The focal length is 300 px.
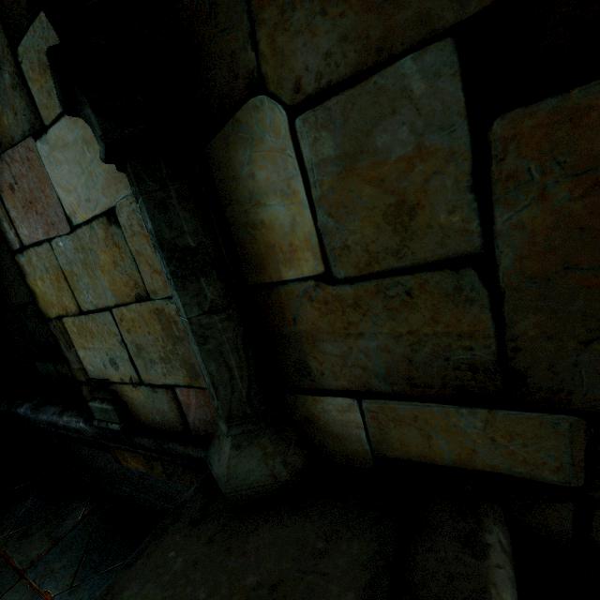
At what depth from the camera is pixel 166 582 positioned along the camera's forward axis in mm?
772

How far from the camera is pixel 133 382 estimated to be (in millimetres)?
1453

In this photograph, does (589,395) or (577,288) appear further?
(589,395)

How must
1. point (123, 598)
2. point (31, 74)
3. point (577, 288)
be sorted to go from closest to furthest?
point (577, 288)
point (123, 598)
point (31, 74)

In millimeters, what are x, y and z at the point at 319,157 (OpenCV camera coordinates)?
(44, -329, 691)

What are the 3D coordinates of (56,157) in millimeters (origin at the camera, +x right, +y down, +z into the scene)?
(-922, -542, 1137)

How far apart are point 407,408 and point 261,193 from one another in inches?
27.3

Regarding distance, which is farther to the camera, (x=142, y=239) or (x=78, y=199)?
(x=78, y=199)

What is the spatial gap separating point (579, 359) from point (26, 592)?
9.80 feet

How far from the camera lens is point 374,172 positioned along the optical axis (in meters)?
0.65

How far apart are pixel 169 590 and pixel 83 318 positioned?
3.94 ft

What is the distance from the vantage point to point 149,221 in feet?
2.60

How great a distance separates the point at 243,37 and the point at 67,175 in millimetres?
895

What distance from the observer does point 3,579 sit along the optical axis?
1921mm

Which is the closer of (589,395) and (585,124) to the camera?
(585,124)

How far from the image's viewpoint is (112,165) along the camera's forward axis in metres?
1.01

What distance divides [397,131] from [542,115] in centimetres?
24

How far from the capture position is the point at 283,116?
27.5 inches

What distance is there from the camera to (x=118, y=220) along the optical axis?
1.10 metres

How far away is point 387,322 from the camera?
29.5 inches

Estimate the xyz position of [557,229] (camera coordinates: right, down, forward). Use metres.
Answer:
(0.46, -0.13, 0.54)

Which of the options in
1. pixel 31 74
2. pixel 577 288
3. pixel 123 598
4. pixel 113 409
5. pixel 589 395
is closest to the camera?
pixel 577 288

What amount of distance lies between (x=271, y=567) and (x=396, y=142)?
103cm
